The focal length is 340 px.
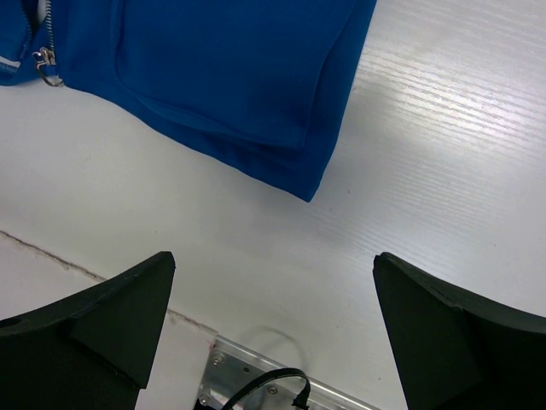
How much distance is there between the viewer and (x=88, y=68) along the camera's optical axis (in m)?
0.273

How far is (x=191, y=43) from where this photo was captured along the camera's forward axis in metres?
0.230

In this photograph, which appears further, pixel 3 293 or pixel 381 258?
pixel 3 293

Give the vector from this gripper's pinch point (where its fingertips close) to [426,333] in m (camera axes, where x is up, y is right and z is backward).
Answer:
(-0.015, 0.046, 0.051)

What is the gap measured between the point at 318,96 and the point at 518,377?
0.630ft

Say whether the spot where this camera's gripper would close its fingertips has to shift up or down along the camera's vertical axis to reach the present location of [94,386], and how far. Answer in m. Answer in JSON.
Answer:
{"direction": "down", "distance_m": 0.023}

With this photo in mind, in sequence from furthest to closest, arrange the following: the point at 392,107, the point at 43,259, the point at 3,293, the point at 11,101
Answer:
the point at 3,293 → the point at 43,259 → the point at 11,101 → the point at 392,107

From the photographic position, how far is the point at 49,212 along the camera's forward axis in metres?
0.346

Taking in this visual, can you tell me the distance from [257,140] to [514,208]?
18.8 centimetres

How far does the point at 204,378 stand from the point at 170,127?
9.16 inches

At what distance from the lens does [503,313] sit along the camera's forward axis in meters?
0.079

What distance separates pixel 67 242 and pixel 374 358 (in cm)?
33.0

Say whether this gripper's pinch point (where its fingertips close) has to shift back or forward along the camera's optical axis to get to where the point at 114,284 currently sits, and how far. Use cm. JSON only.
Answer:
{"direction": "back", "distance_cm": 4.5}

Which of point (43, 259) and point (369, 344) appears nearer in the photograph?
point (369, 344)

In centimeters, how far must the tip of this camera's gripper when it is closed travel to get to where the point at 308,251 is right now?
14.1

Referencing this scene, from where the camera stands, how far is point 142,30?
0.767 ft

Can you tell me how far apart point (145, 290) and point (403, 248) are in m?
0.208

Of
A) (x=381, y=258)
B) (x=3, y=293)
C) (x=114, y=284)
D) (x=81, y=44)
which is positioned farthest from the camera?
(x=3, y=293)

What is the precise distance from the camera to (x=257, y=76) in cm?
22.2

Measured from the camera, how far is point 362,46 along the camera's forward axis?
0.713 feet

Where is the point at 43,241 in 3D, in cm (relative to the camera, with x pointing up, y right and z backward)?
(-3.5, -25.7, -36.1)

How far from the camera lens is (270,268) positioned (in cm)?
30.1

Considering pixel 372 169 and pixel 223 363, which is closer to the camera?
pixel 372 169

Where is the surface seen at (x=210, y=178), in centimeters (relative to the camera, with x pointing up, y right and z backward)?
(2.7, -5.9, -28.9)

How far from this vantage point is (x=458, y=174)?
23.8 cm

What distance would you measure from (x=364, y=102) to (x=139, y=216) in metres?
0.226

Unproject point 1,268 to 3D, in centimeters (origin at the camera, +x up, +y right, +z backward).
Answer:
(-6.9, -32.2, -38.5)
